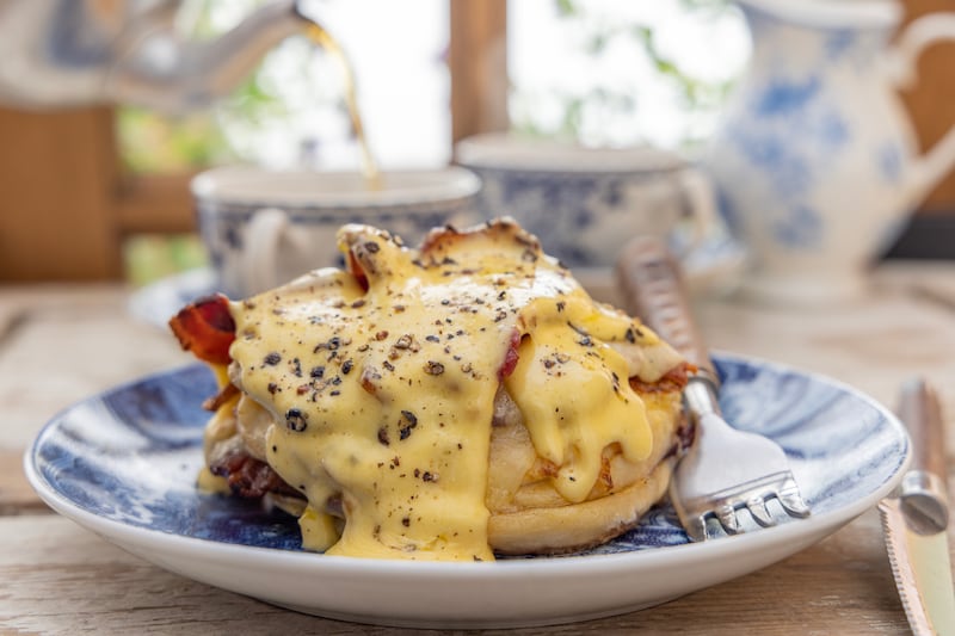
* **camera depth of the silver fork:** 39.3 cm
* **the blue floral teacup near (589,196)-the melted cheese on bread near (435,383) closer to camera:** the melted cheese on bread
* **the white ceramic teacup near (312,216) camera distance:** 54.6 cm
